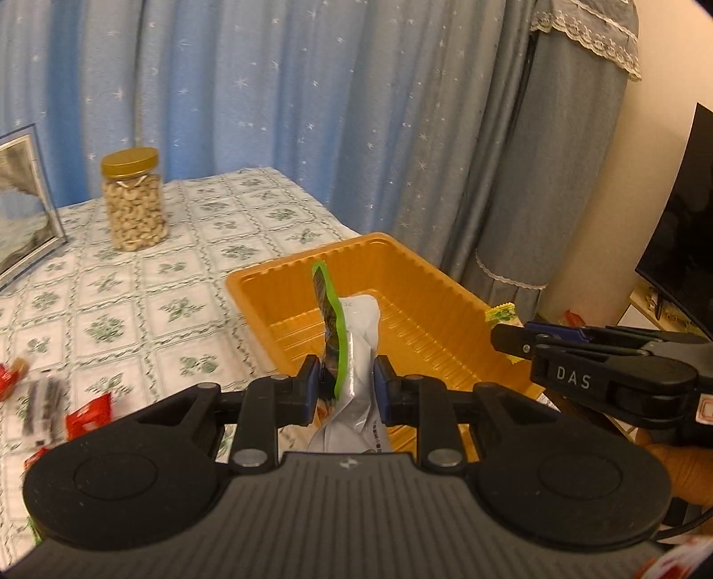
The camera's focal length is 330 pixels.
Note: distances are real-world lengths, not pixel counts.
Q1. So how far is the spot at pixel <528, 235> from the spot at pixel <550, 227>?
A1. 9.3 cm

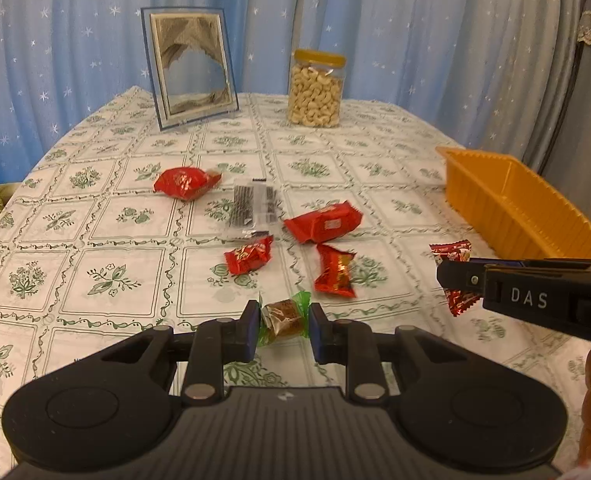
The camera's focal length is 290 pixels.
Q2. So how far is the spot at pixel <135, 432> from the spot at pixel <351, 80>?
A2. 88.6 cm

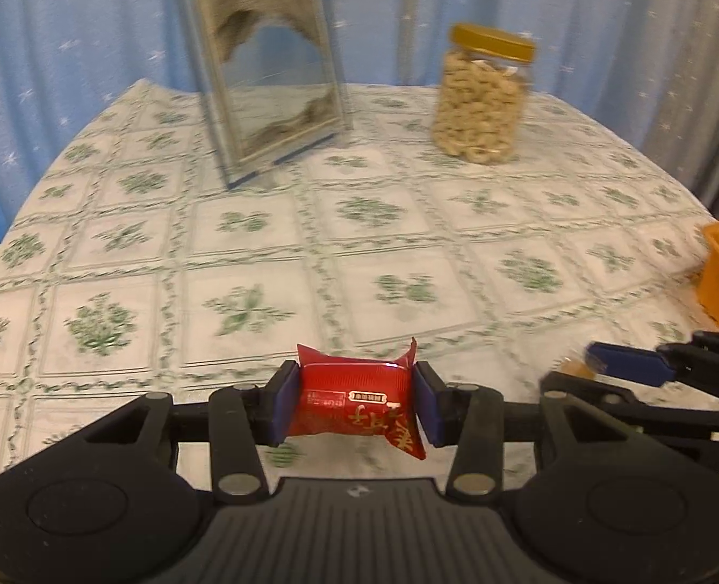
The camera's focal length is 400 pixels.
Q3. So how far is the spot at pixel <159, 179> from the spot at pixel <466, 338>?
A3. 29.5 cm

